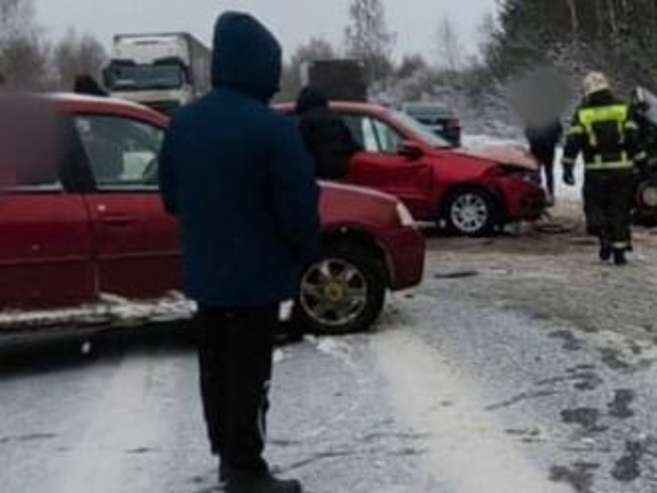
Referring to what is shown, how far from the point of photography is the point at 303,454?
5.56 m

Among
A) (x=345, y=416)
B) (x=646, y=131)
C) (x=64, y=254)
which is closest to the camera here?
(x=345, y=416)

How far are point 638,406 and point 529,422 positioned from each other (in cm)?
60

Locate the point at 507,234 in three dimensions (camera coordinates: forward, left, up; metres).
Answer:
(15.56, -2.15, 0.14)

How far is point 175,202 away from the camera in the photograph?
5.01 m

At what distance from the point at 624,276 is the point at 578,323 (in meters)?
3.04

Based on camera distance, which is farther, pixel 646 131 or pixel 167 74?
pixel 167 74

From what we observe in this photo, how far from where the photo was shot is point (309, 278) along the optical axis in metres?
8.26

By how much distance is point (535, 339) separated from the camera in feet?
26.2

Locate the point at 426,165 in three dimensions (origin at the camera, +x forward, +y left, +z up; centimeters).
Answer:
(1495, -113, 94)

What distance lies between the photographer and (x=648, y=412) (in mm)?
6056

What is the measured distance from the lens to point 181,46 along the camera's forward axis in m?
37.2

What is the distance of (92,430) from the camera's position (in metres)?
6.14

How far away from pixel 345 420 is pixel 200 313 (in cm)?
146

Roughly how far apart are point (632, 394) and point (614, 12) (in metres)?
39.2

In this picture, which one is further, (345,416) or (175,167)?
(345,416)

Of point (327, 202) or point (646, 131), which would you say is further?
point (646, 131)

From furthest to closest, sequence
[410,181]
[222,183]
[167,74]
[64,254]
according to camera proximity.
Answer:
[167,74] → [410,181] → [64,254] → [222,183]

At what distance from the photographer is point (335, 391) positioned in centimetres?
674

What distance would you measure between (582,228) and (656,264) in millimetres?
3738

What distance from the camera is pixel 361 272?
8325mm

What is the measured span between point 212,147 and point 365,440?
66.4 inches

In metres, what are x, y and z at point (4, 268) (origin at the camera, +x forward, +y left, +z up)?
(7.36, 1.85, -0.12)
